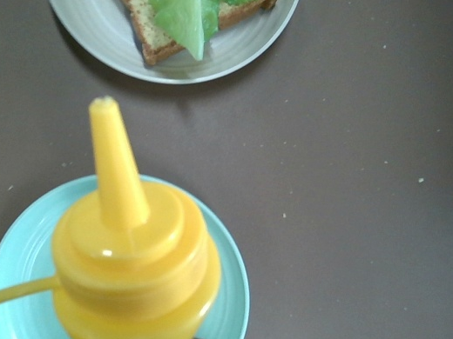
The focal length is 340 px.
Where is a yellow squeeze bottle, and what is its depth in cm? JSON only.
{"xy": [134, 249], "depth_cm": 9.7}
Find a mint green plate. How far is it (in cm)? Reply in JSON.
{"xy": [23, 327], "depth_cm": 26.5}
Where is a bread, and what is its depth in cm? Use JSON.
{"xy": [158, 45], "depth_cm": 24.9}
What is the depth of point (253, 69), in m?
0.276
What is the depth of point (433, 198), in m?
0.292
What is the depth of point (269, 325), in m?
0.289
